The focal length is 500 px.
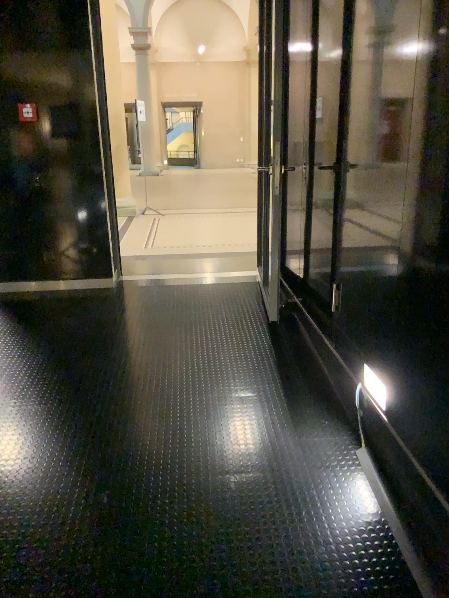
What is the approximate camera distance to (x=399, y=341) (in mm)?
2008

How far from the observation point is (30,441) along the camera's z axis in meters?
2.38

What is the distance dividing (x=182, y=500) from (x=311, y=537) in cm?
53

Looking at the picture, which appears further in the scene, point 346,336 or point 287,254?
point 287,254

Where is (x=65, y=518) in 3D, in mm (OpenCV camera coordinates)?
(-614, 879, 1926)

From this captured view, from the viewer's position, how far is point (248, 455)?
226 cm

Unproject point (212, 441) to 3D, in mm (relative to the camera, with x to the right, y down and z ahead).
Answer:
(-51, 710, 2361)

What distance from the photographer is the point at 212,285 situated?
176 inches

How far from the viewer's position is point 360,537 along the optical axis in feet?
5.99

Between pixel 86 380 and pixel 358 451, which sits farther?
pixel 86 380

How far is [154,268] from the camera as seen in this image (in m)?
4.83

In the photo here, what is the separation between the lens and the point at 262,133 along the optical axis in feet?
12.1

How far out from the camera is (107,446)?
2.35 m

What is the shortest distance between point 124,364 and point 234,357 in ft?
2.25

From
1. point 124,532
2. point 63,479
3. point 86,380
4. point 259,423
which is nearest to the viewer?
point 124,532

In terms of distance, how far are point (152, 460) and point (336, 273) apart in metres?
1.34

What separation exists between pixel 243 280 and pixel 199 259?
2.05ft

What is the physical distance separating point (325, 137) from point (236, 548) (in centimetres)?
280

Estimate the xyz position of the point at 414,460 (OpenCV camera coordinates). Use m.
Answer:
(0.70, 0.62, 1.84)

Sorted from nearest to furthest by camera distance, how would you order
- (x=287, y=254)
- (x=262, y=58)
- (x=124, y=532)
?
(x=124, y=532) < (x=262, y=58) < (x=287, y=254)

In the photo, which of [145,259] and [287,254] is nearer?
[287,254]

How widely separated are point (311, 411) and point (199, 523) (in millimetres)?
932

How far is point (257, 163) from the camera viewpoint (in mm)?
3809
